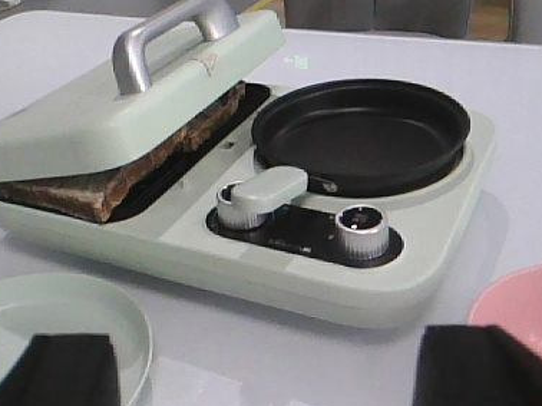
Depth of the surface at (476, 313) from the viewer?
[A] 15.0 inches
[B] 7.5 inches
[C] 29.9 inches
[A] 15.0 inches
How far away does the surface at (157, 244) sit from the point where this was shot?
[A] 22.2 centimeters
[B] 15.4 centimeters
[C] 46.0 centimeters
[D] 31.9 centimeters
[C] 46.0 centimeters
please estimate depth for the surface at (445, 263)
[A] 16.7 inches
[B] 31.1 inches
[A] 16.7 inches
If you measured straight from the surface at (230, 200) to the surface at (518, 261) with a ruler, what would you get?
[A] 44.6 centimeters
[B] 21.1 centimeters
[B] 21.1 centimeters
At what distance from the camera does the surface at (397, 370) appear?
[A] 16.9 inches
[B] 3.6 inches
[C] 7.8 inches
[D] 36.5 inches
[A] 16.9 inches
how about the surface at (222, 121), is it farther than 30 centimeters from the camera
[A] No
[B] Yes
[B] Yes
